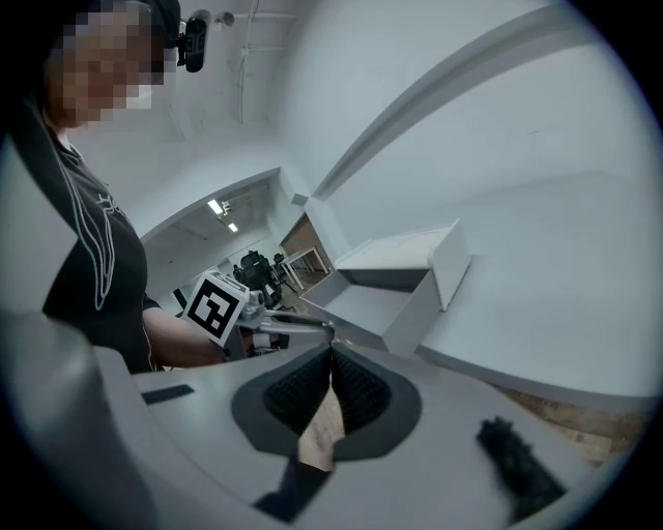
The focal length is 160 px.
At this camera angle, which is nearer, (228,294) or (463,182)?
(228,294)

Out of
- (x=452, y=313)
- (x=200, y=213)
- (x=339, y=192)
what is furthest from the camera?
(x=200, y=213)

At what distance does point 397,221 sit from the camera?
135.5 cm

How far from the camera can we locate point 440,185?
0.865m

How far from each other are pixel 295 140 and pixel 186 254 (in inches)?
213.94

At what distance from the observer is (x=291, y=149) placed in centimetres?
180.9

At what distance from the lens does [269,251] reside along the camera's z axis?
5.495 meters

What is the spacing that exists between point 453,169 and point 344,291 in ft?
3.395

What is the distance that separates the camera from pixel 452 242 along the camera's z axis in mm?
191

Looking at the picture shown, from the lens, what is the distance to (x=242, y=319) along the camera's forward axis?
16.7 cm

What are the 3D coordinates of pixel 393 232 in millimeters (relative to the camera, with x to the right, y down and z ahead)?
(596, -317, 1474)

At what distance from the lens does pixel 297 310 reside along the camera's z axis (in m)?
2.451

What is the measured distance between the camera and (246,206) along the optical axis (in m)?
4.276

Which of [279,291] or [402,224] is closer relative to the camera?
[402,224]

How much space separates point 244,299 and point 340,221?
2.094 meters

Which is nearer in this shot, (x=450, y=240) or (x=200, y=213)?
(x=450, y=240)

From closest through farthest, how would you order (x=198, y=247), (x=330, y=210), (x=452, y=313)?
(x=452, y=313), (x=330, y=210), (x=198, y=247)

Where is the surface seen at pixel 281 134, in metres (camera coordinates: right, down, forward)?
(-0.727, -1.841, 1.771)

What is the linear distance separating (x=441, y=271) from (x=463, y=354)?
3.90 inches

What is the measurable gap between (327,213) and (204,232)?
15.811 feet

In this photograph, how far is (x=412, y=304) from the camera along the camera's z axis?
14.5 centimetres

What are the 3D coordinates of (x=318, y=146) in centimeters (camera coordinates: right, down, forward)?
(-14.9, -123.1, 140.2)

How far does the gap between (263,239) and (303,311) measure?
4020 mm
